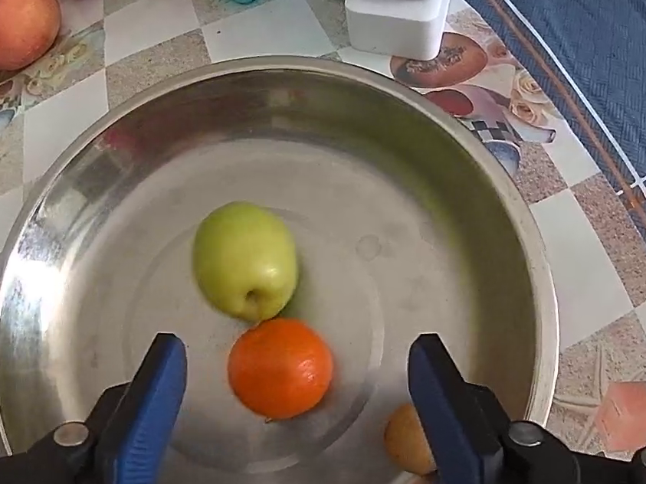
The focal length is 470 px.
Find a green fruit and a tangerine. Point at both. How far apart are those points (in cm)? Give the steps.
Green fruit: at (247, 272), depth ≈ 17.0 cm
Tangerine: at (280, 368), depth ≈ 15.5 cm
Difference in the image plane ≈ 3.4 cm
Depth difference = 17.0 - 15.5 = 1.5 cm
Distance = sqrt(difference in the image plane^2 + depth difference^2) = sqrt(3.4^2 + 1.5^2) = 3.7 cm
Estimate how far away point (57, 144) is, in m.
0.259
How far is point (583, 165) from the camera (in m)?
0.188
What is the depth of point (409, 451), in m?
0.142
